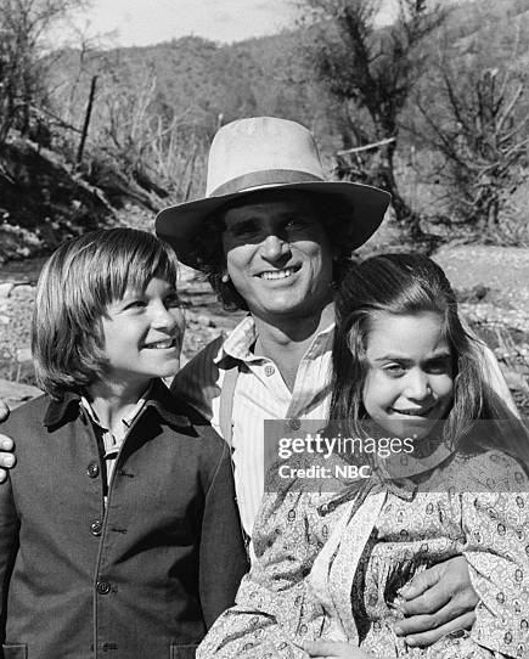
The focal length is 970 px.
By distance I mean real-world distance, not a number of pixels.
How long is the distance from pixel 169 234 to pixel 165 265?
1.69 feet

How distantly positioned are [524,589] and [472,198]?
17.3m

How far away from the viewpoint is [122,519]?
2.17 metres

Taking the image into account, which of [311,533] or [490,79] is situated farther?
[490,79]

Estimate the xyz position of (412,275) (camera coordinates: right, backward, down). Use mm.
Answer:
(325, -2131, -118)

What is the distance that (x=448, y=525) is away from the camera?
1951 millimetres

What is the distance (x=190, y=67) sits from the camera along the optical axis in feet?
164

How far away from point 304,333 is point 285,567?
77 cm

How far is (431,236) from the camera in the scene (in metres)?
18.2

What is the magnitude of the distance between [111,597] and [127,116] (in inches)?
733

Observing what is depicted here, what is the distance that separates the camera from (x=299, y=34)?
63.9ft

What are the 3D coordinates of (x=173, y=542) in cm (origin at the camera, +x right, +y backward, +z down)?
(-21, -222, 49)

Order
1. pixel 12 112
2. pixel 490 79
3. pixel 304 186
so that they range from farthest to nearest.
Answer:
1. pixel 490 79
2. pixel 12 112
3. pixel 304 186

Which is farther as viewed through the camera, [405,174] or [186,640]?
[405,174]

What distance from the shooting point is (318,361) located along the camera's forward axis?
2.54 metres

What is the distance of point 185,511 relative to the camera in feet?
7.24

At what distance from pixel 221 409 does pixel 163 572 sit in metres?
0.52

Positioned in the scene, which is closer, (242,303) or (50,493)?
(50,493)

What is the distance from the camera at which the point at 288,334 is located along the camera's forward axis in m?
2.68

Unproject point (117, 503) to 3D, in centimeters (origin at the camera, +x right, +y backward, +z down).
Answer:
(-33, -217, 39)

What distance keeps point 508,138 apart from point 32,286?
10.5 metres

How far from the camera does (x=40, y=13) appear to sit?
15.6 meters

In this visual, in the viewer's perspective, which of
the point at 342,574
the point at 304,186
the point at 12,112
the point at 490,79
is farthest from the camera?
the point at 490,79
